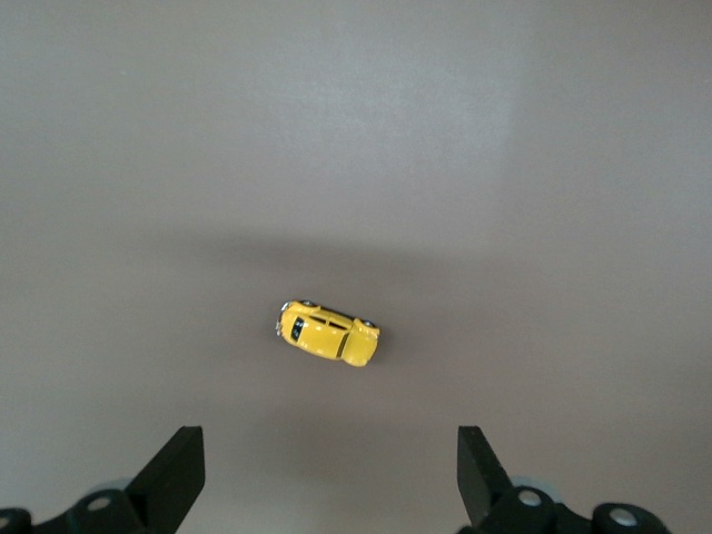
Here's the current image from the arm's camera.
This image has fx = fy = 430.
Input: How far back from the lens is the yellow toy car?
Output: 44.2 centimetres
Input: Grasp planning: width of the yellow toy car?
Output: 5.0 centimetres
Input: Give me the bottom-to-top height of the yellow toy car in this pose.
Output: 3.3 centimetres
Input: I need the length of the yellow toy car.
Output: 10.7 centimetres
